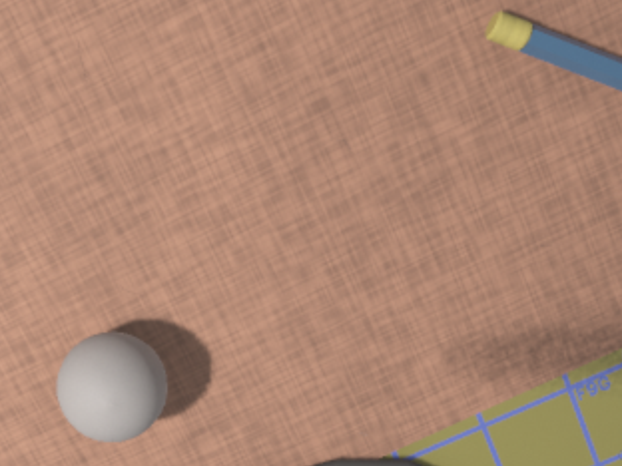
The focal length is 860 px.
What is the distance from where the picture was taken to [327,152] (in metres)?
0.346

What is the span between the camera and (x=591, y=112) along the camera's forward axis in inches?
14.25

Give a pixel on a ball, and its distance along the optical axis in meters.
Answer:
[112, 387], 0.302 meters

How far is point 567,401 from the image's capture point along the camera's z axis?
1.245 feet

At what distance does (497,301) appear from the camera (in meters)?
0.367

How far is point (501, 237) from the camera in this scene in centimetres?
36.3
